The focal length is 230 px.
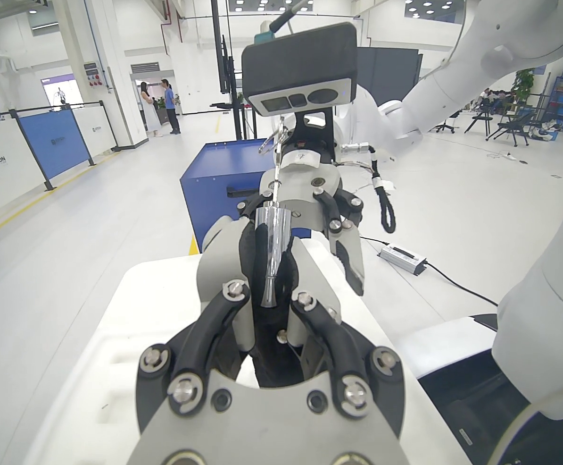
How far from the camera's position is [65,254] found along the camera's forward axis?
5.821ft

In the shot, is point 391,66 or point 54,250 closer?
point 54,250

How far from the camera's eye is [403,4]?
5276 millimetres

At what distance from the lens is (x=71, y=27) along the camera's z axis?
3798mm

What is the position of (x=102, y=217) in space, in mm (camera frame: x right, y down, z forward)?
(-1986, -167, 2363)

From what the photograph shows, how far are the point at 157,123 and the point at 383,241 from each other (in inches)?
270.12

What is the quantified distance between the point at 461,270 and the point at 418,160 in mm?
2839

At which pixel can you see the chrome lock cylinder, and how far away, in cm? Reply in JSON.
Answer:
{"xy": [272, 254], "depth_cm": 11.0}

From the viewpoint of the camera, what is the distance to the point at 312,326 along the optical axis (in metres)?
0.079

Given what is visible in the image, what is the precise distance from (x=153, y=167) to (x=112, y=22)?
3.452 meters

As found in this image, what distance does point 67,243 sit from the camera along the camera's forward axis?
1.915 metres

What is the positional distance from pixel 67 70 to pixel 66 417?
6903mm

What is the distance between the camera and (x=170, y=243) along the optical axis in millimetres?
1884

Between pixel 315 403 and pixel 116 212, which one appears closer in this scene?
pixel 315 403

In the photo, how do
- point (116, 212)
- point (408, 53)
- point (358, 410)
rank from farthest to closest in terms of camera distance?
1. point (408, 53)
2. point (116, 212)
3. point (358, 410)

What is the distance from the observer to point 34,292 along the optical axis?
137.8 centimetres

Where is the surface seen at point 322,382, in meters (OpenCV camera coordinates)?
(0.012, 0.044, 0.064)

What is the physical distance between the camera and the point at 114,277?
4.966 ft
